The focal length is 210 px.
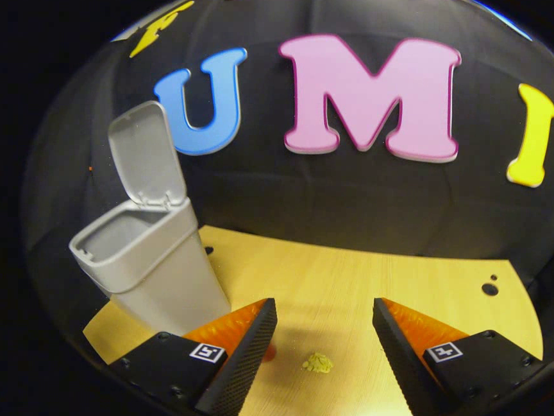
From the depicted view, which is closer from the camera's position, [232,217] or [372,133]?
[372,133]

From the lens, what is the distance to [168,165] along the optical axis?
0.291 metres

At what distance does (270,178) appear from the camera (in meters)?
0.495

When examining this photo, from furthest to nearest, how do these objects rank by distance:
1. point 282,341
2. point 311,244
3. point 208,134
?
1. point 311,244
2. point 208,134
3. point 282,341

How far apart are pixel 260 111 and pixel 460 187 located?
18.80 inches

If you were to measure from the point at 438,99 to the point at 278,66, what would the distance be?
0.316 m

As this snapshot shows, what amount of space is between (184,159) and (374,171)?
528 mm

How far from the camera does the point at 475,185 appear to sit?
0.903 feet

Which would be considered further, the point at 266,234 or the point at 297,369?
the point at 266,234

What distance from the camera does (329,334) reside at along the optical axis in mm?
309

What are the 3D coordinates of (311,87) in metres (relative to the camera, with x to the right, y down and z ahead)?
(0.052, -0.262, 0.321)

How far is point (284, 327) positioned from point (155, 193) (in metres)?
0.386

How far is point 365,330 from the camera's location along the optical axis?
0.297m

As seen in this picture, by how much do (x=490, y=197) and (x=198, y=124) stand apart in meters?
0.751

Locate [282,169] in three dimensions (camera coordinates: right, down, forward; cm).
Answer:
(1.1, -10.1, 46.6)

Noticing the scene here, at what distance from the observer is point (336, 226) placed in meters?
0.508

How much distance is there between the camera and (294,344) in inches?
11.77

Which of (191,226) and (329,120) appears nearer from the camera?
(191,226)

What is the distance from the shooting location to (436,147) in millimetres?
282

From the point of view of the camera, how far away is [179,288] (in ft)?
0.879

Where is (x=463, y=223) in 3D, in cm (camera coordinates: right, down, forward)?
(45.0, 3.6, 33.9)

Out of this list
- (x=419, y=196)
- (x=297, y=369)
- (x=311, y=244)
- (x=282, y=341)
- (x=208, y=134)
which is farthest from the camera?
(x=311, y=244)

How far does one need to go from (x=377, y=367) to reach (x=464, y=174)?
0.466 meters
